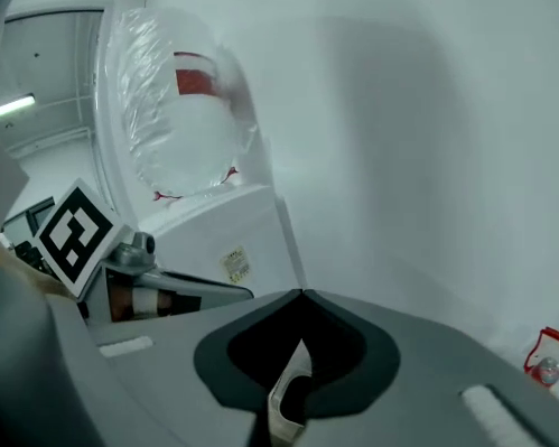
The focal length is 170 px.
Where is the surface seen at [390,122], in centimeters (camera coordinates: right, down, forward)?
(18.3, -17.2, 21.9)

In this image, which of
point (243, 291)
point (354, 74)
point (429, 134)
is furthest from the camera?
point (354, 74)

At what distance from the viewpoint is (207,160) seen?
0.33 meters

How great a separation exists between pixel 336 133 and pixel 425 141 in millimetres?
162

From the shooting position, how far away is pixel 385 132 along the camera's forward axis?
0.758 feet

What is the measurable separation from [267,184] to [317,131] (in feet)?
0.62

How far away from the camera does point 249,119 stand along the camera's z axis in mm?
381

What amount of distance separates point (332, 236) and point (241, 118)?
0.36m

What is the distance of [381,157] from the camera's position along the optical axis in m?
0.25

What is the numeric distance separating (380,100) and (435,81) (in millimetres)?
100

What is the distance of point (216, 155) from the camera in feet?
1.11

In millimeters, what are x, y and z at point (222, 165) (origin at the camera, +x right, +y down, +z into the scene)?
(-127, -125, 357)

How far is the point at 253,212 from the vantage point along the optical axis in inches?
14.66

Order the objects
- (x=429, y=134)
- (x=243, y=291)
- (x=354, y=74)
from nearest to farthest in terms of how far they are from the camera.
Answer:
(x=243, y=291)
(x=429, y=134)
(x=354, y=74)

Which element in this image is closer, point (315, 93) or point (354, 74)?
point (354, 74)

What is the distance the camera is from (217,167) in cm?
35.1

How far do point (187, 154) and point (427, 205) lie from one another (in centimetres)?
46.8

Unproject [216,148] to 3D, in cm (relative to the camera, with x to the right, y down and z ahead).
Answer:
(-13.5, -15.4, 33.3)

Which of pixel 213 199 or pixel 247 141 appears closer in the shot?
pixel 213 199

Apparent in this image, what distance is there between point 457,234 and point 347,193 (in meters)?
0.24

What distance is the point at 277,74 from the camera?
29.8cm

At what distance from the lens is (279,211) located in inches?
17.28

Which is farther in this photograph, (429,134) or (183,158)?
(183,158)
